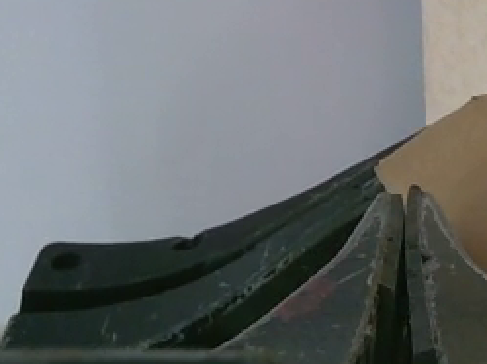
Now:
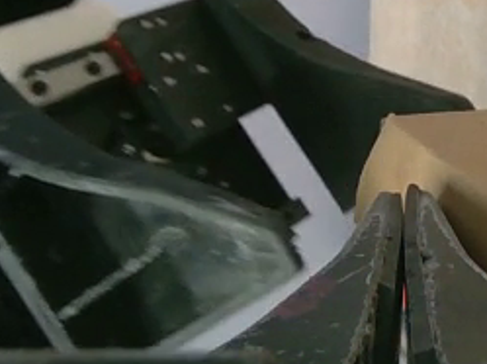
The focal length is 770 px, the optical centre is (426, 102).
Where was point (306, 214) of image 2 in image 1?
hidden
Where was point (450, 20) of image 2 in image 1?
out of view
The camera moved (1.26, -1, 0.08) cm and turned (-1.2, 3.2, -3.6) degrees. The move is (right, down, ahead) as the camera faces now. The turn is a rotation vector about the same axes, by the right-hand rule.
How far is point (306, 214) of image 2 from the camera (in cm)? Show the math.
In image 1: hidden, so can't triangulate
Depth by eye ≈ 29.1 cm
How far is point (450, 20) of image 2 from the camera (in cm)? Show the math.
In image 1: out of view, so can't triangulate
Depth by eye ≈ 49.5 cm
